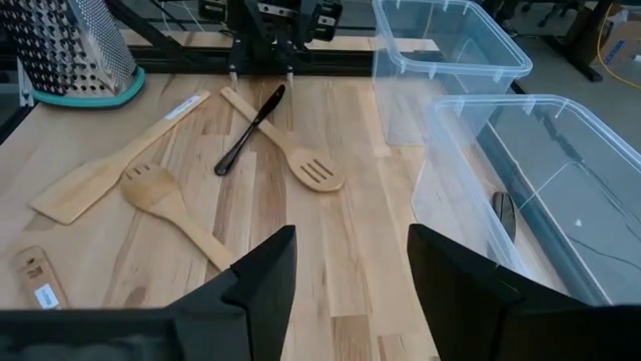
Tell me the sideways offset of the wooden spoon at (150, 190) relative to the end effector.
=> Left 23.7 centimetres
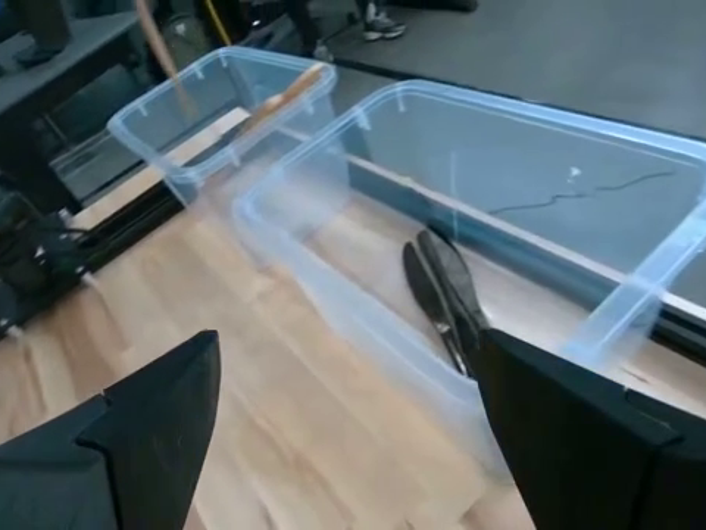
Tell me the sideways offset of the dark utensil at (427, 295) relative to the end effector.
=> Right 9.2 centimetres
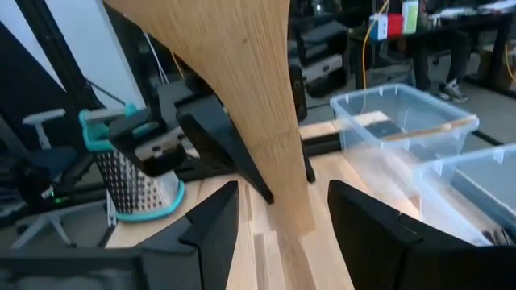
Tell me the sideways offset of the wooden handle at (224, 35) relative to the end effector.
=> Left 2.2 centimetres
